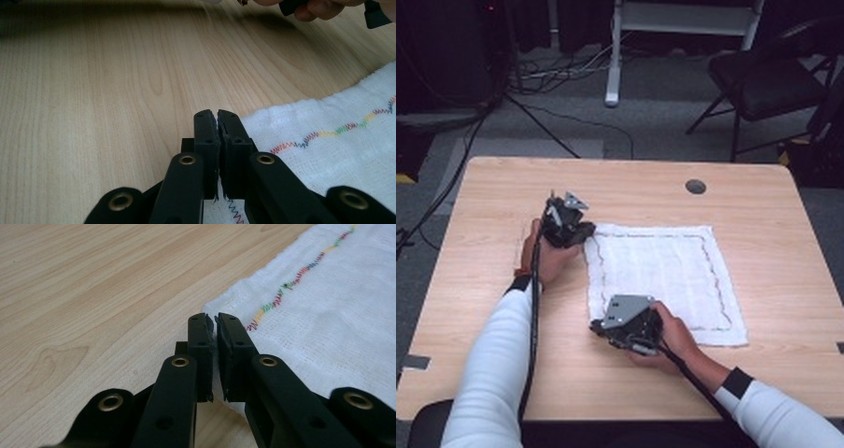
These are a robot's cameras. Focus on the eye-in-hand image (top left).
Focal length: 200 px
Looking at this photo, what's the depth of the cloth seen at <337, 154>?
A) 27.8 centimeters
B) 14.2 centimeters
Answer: B) 14.2 centimeters
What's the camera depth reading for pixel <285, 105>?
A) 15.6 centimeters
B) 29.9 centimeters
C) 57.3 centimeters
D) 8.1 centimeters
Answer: A) 15.6 centimeters
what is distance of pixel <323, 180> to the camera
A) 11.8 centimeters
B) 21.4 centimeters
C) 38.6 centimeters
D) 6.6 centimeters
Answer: A) 11.8 centimeters
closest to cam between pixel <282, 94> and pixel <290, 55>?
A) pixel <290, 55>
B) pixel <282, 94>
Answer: B) pixel <282, 94>
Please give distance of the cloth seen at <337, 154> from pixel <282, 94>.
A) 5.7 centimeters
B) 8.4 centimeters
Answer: A) 5.7 centimeters
